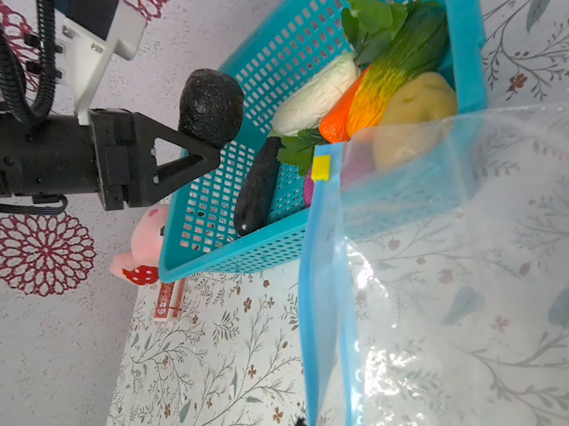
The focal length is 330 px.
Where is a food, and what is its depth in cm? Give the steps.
Position in the image: (303, 109)
Edge pixels: (275, 134), (356, 66)
Apparent size = √((356 − 275)² + (134 − 66)²) = 106 px
Real size ≈ 12.2 cm
Distance from the camera = focal length × real size ÷ apparent size = 330 × 12.2 ÷ 106 = 38.0 cm
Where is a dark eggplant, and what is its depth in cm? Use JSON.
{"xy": [257, 191], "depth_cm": 41.9}
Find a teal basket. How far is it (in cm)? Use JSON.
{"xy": [296, 41], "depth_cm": 36.8}
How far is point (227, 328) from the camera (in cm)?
43.6
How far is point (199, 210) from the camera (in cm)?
42.0
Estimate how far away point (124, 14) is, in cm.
23.9
